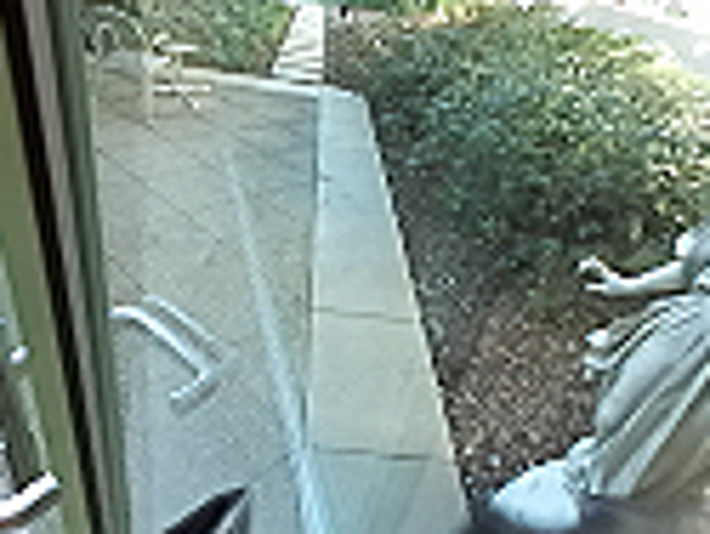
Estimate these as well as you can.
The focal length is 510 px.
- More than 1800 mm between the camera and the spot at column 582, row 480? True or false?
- False
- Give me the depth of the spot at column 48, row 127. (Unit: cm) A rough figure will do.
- 34 cm
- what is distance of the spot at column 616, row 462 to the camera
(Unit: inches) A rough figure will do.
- 43 in
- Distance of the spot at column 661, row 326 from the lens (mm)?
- 1009 mm
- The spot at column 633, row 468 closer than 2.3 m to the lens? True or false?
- True
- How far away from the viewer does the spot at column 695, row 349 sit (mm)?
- 968 mm
